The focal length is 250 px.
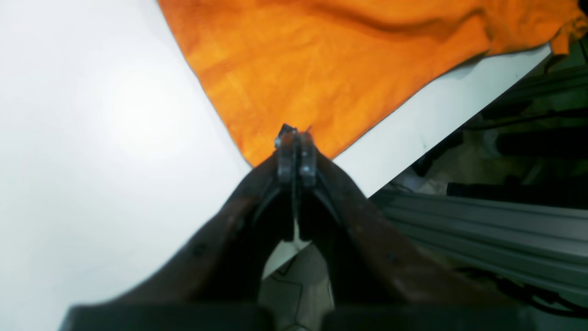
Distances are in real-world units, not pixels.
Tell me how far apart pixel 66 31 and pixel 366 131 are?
0.21 meters

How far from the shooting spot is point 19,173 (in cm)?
13.2

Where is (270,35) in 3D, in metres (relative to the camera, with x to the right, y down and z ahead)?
(-0.020, -0.095, 0.177)

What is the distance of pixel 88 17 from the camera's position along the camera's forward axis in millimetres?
143

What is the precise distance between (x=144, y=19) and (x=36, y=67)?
64 millimetres

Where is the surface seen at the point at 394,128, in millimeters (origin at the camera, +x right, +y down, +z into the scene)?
(84, -35, 218)

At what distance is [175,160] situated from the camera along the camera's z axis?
0.16 m

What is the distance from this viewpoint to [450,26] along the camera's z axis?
0.24m

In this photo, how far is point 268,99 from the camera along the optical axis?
17.6cm

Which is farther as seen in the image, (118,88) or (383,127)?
(383,127)

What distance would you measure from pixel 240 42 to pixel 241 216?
0.14 metres

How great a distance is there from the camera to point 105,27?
0.15 metres

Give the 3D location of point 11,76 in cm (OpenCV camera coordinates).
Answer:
(-15.6, -5.0, 13.1)

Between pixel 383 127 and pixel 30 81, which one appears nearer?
pixel 30 81

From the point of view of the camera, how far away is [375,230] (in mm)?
67

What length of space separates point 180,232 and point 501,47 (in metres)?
0.36

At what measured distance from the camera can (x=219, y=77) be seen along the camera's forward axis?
165 millimetres

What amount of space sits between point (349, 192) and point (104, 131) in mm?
149

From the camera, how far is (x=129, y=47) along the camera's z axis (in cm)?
15.0

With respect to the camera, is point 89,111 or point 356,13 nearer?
point 89,111

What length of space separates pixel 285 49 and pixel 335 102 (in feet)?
0.18
